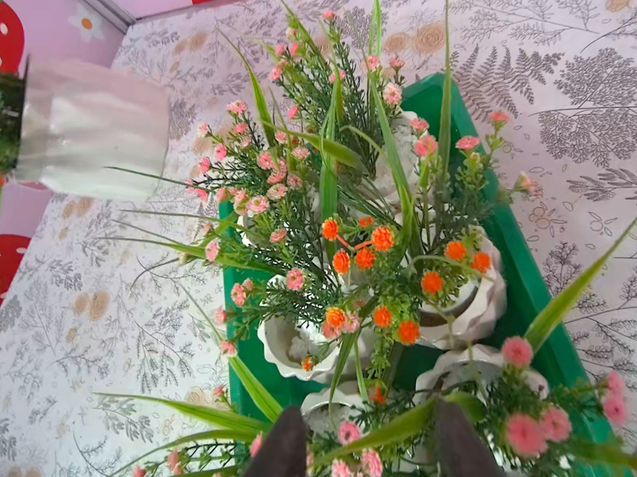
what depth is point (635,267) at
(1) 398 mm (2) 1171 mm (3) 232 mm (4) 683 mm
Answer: 3
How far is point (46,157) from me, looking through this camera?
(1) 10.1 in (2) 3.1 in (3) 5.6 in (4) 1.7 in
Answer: 1
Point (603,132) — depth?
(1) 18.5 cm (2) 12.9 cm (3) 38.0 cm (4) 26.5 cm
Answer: 4
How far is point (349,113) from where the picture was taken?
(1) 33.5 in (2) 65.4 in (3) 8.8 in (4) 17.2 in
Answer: 3
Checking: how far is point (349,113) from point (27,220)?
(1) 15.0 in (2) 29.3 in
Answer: 2
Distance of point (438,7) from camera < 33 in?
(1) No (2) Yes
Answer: 2
